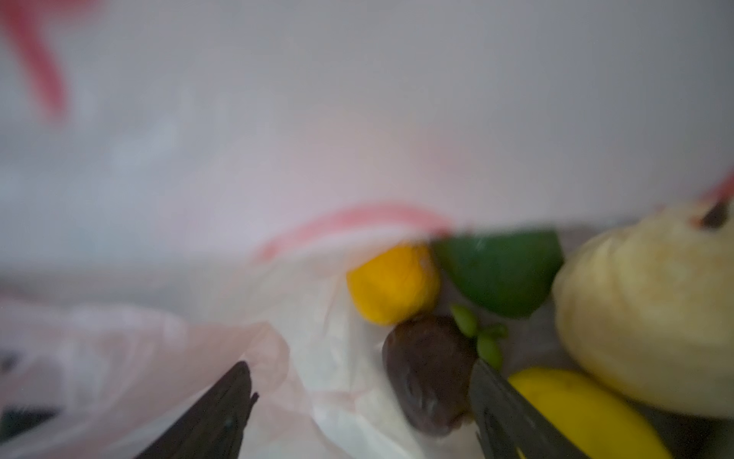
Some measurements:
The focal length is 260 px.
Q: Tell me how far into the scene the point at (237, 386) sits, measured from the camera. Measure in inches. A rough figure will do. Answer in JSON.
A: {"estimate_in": 3}
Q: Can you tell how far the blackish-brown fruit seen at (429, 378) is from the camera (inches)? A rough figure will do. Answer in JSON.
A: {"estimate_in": 5}
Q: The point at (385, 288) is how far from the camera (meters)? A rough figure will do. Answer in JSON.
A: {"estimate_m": 0.15}
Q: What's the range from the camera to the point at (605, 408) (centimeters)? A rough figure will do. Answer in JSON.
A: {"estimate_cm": 10}
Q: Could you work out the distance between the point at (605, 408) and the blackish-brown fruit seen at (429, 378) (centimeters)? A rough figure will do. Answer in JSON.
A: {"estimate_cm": 7}
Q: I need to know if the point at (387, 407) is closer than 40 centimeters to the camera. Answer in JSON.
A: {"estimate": true}
